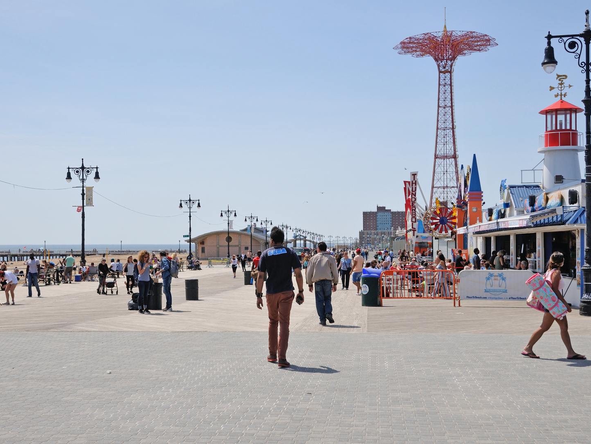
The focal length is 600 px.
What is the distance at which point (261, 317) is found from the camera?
14546 mm

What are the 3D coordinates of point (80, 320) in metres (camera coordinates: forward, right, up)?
(13.87, -5.04, -2.31)

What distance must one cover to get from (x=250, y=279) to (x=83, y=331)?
672 inches

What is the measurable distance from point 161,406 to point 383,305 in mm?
12037

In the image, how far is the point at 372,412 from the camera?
604 centimetres

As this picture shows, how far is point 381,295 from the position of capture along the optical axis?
18.8 m

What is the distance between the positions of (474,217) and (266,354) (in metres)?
29.4

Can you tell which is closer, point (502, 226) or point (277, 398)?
point (277, 398)

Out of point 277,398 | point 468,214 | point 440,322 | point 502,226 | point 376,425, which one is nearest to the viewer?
point 376,425

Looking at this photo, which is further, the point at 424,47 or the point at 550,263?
the point at 424,47

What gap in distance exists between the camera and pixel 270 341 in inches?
342

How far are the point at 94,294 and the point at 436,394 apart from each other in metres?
19.1

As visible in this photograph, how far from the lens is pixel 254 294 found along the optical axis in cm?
2228

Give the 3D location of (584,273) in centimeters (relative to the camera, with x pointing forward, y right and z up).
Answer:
(1482, 707, -125)

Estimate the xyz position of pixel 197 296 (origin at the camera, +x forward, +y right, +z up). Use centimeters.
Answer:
(1952, -321, -243)

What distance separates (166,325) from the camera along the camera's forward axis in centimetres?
1304

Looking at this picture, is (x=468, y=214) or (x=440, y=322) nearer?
(x=440, y=322)

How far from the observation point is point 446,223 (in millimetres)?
36181

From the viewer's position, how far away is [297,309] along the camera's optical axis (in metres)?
17.3

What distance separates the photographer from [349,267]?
2522 centimetres

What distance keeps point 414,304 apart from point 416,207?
1539 inches

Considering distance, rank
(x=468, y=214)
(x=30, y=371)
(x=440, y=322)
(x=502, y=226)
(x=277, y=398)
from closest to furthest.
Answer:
1. (x=277, y=398)
2. (x=30, y=371)
3. (x=440, y=322)
4. (x=502, y=226)
5. (x=468, y=214)

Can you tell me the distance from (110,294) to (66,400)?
17592 mm
